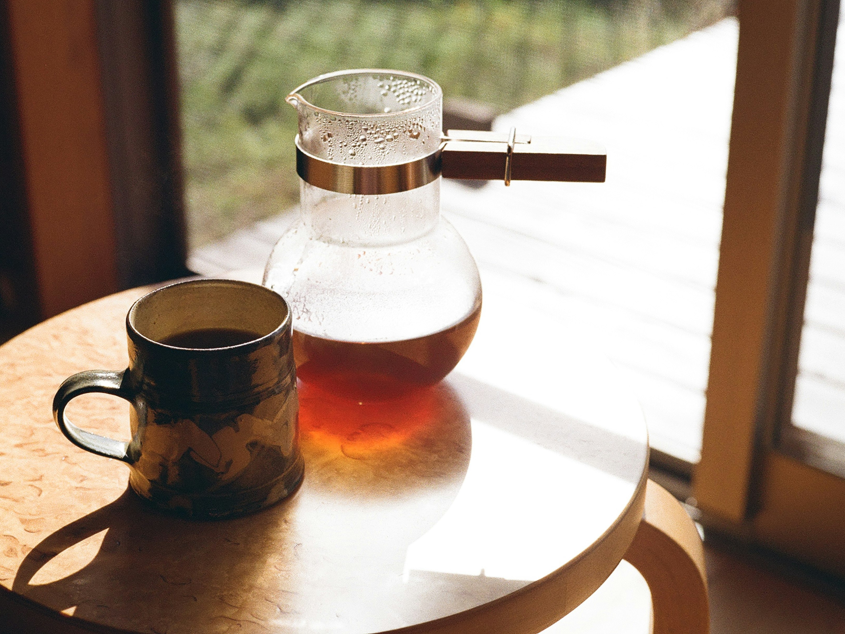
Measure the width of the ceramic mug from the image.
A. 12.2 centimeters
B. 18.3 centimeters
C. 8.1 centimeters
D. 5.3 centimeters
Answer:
A
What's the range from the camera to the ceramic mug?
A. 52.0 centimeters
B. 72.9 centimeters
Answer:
B
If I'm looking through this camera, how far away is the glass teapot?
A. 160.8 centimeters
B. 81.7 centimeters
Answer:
B
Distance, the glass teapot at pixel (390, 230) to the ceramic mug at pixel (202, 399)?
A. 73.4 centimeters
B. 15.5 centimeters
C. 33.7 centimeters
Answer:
B
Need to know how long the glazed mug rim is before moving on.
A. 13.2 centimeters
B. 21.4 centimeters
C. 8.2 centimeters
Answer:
C
